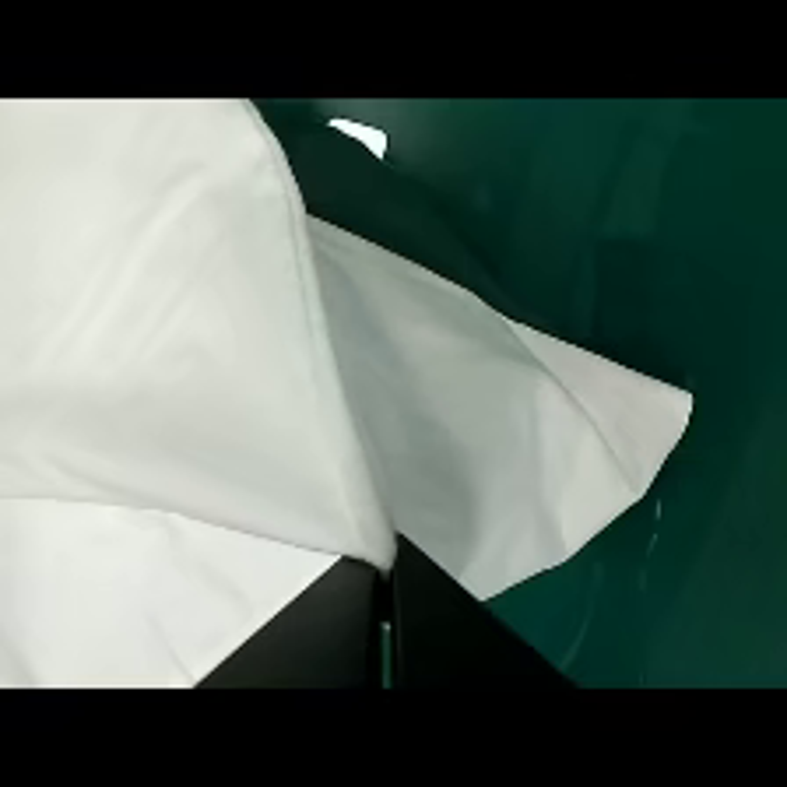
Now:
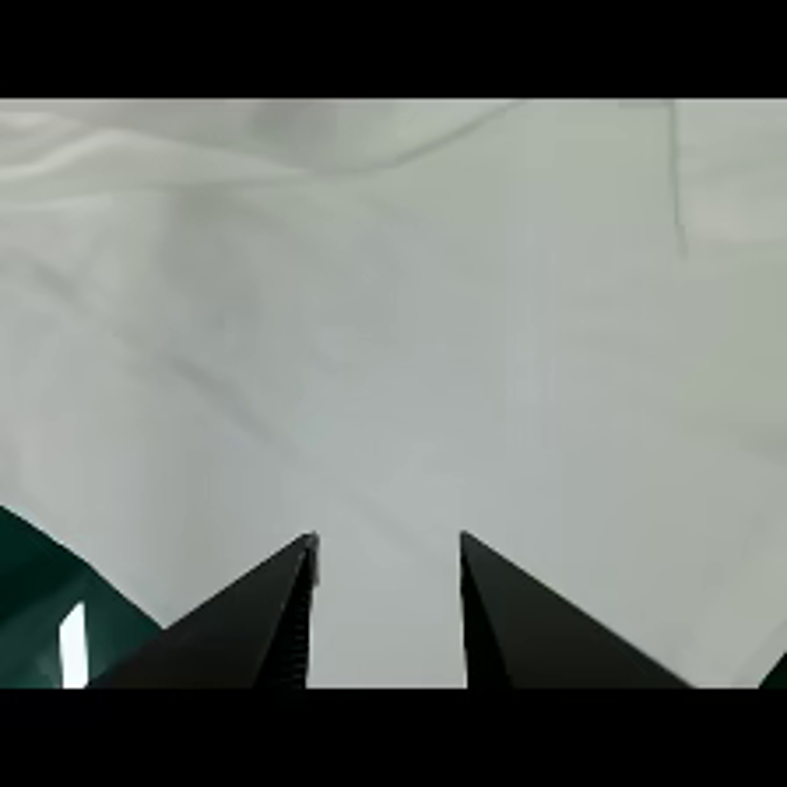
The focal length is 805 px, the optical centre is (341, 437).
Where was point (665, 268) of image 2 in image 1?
out of view
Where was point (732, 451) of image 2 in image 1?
out of view
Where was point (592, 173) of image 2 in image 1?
out of view
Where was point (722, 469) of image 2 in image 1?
out of view
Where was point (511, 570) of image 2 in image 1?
on the gripper
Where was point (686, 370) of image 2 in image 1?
out of view
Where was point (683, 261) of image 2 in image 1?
out of view
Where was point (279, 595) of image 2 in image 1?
on the gripper
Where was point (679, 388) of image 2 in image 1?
out of view
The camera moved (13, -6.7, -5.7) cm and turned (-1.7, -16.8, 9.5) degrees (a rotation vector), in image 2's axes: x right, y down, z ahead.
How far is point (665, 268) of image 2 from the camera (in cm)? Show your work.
Same point in image 1: out of view, so can't triangulate
Depth by eye ≈ 28.2 cm
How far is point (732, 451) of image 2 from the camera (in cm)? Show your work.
Same point in image 1: out of view, so can't triangulate
Depth by eye ≈ 28.6 cm
